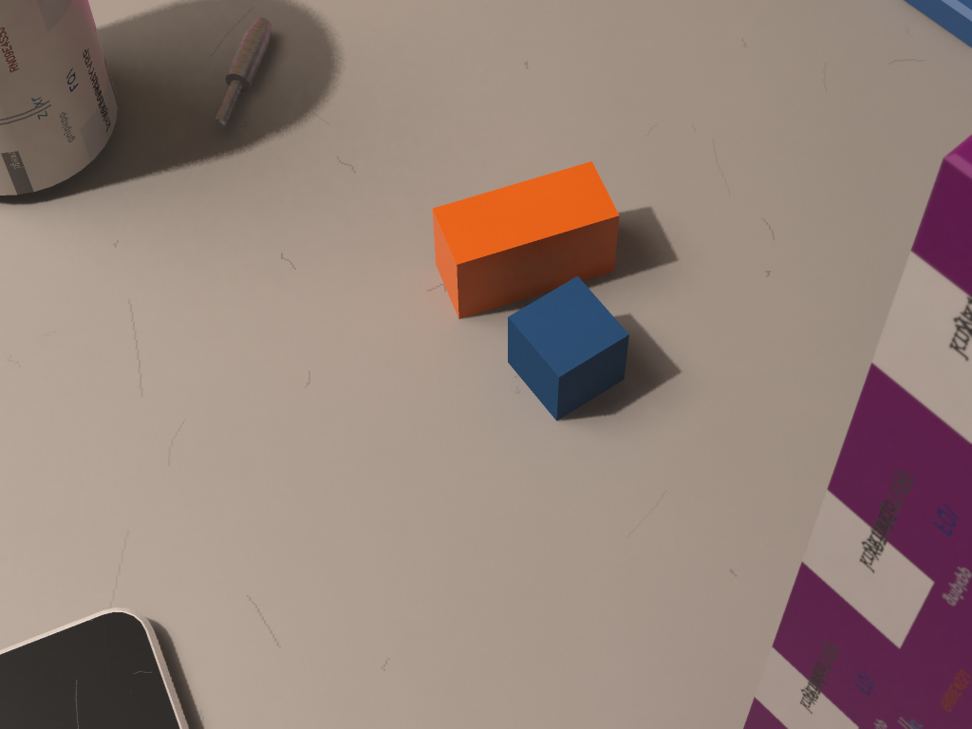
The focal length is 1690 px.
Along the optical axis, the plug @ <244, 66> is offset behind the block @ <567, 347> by 7.6 centimeters.
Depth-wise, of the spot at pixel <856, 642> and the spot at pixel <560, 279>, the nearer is the spot at pixel <856, 642>.
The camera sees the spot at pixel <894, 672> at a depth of 26.5 centimeters.
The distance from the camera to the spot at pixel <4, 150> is 50.4 centimeters.
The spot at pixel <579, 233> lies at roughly 48.9 centimeters from the camera.
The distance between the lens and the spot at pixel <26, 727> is 43.0 centimeters.
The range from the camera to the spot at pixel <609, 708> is 44.0 centimeters.
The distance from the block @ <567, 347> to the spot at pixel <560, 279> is 4.1 centimeters.
